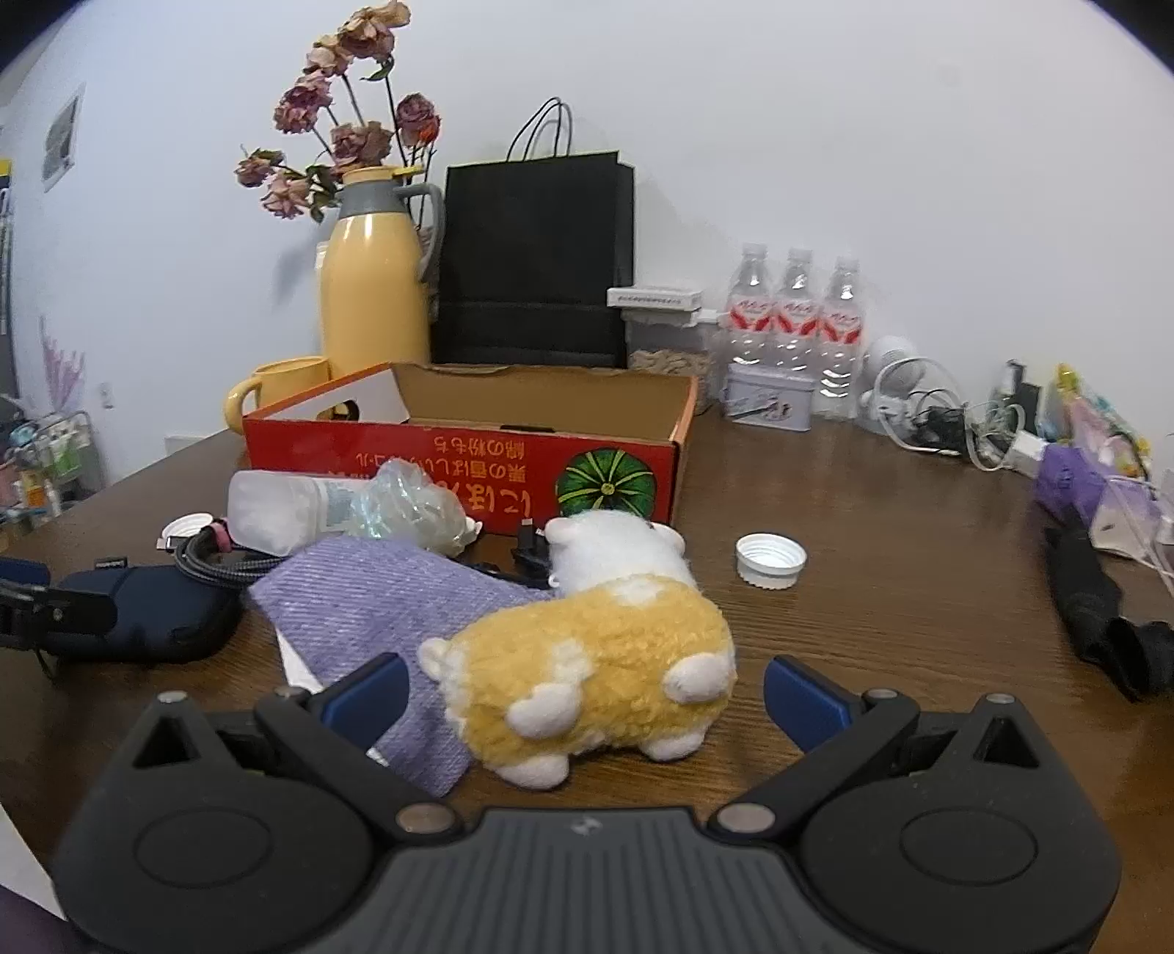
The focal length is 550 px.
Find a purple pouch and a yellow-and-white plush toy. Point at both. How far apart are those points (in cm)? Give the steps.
Purple pouch: at (382, 616), depth: about 18.4 cm
Yellow-and-white plush toy: at (594, 660), depth: about 16.6 cm
Gap in the image plane: about 7.6 cm
Depth gap = 18.4 - 16.6 = 1.8 cm
Straight-line distance = sqrt(gap in the image plane^2 + depth gap^2) = sqrt(7.6^2 + 1.8^2) = 7.8 cm
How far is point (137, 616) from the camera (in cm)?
20.4
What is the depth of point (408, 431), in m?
0.32
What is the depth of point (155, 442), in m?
1.16
